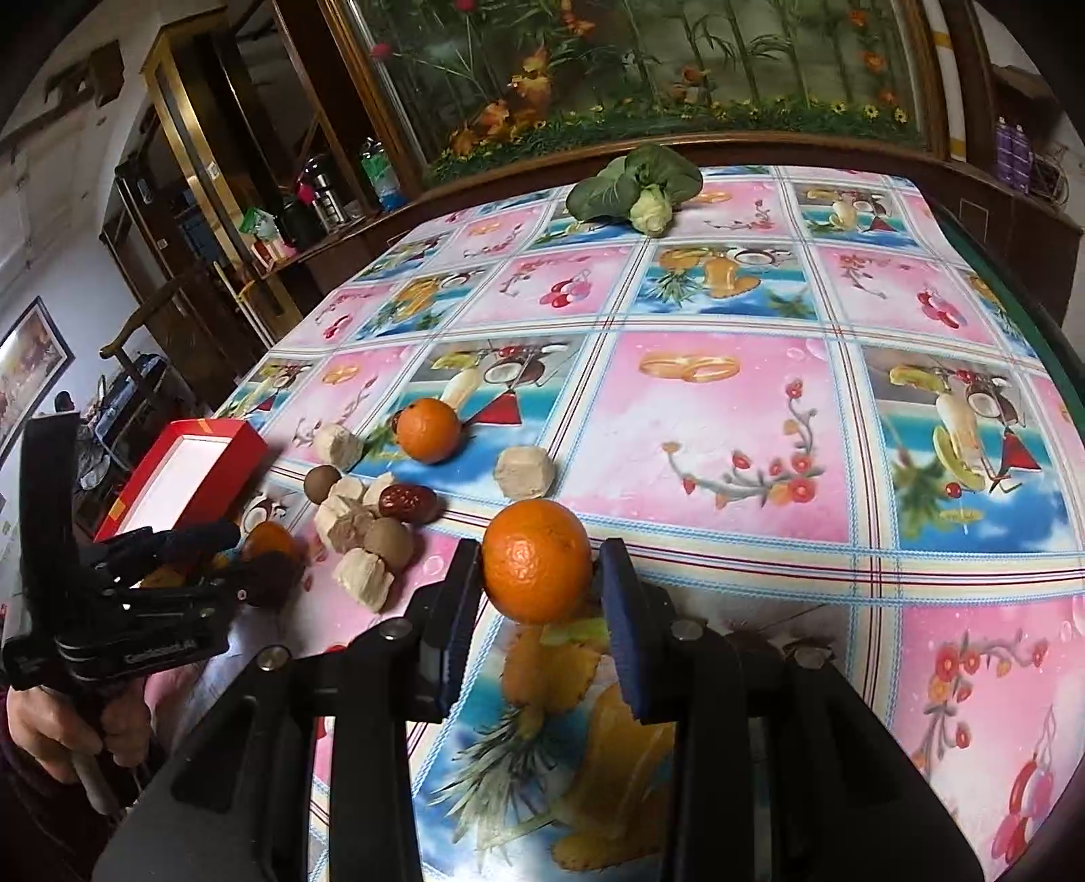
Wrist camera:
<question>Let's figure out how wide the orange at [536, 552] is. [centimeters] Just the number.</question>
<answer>2.9</answer>
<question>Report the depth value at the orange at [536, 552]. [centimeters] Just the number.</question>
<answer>10.3</answer>
